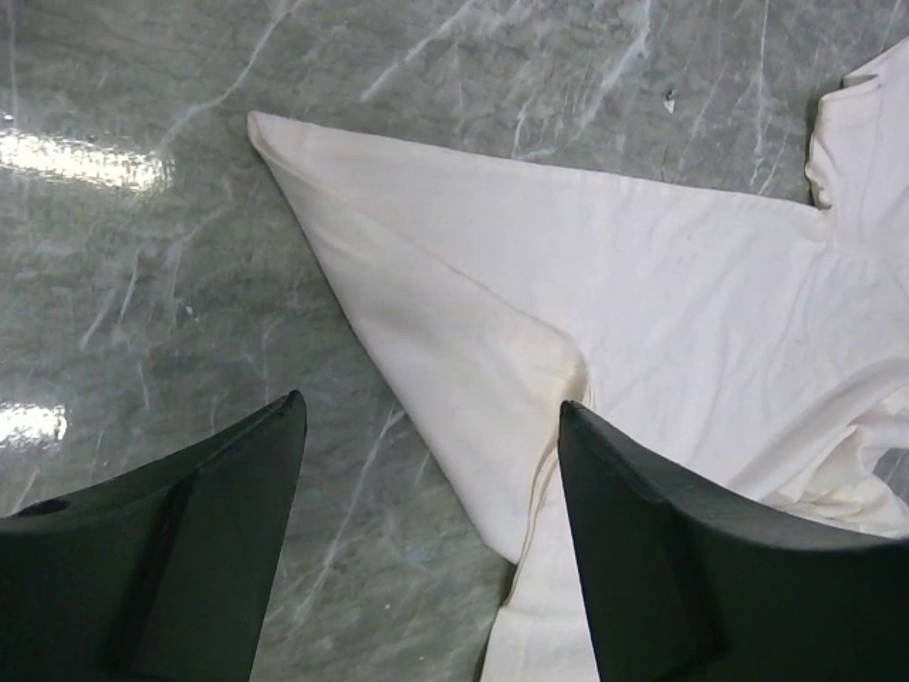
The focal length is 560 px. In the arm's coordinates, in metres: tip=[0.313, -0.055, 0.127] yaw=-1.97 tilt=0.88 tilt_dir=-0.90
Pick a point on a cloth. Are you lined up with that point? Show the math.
Cloth: pixel (730, 326)
Where the gripper would land if lowered vertically: (310, 352)
Gap right in the picture ≈ 0.296 m
Gap up in the picture ≈ 0.000 m
Picture right, in the arm's axes = (cos(yaw), sin(yaw)) = (cos(-1.97), sin(-1.97)) = (-0.389, -0.921)
Picture up, in the arm's axes = (-sin(yaw), cos(yaw)) = (0.921, -0.389)
Move = gap right · picture right + gap up · picture up = 0.296 · (-0.389, -0.921) + 0.000 · (0.921, -0.389) = (-0.115, -0.273) m
New position = tip + move = (0.313, -0.055) + (-0.115, -0.273) = (0.198, -0.328) m
Length of the move = √((-0.115)² + (-0.273)²) = 0.296 m
Lined up (within 0.02 m)? 0.296 ≥ 0.02, so no
